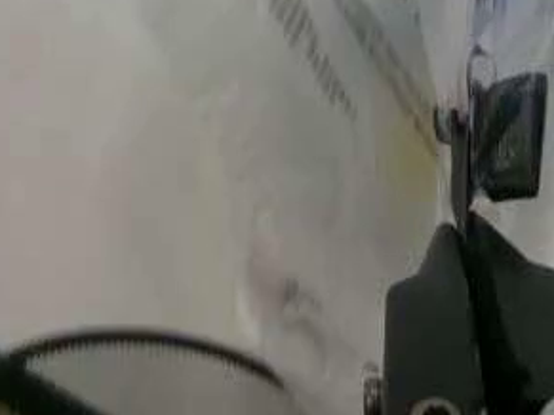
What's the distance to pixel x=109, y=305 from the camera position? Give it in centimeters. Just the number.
77.2
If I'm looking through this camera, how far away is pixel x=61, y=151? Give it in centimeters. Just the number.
79.0
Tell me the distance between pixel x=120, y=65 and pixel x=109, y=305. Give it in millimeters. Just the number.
208
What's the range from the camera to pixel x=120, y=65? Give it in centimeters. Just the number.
74.0
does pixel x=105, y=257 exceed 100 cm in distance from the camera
Nope
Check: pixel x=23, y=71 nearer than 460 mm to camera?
Nope
